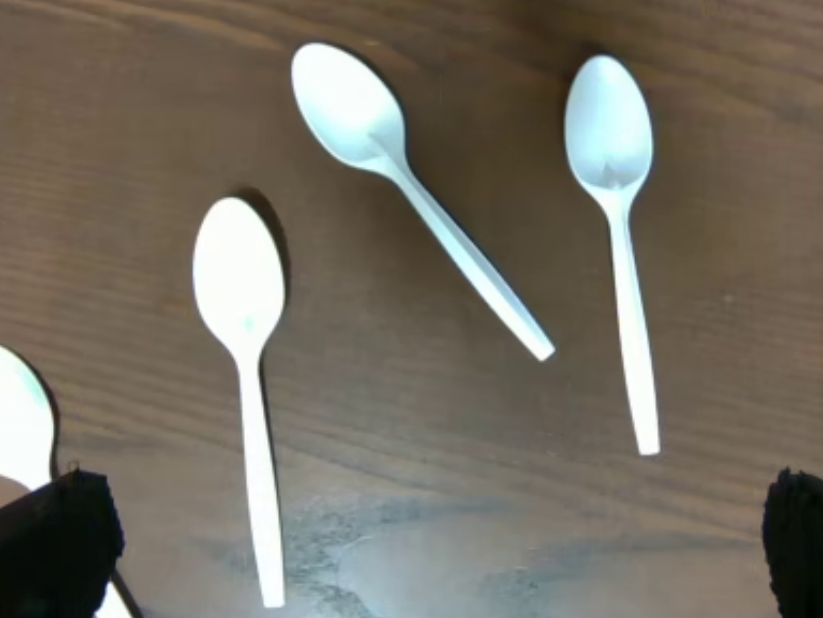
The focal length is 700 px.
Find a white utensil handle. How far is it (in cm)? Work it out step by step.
Position in the image: (485, 282)
Edges: (398, 170), (547, 356)
Size in the image = √((547 − 398)² + (356 − 170)²) = 238 px
Physical size ≈ 10.2 cm
Distance from the camera = focal length × physical size ÷ size in the image = 700 × 10.2 ÷ 238 = 30.0 cm
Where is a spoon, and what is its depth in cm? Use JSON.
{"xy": [352, 114], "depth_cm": 30.3}
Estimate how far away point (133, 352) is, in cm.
30.1
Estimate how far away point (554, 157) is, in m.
0.310
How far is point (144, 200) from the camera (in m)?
0.311
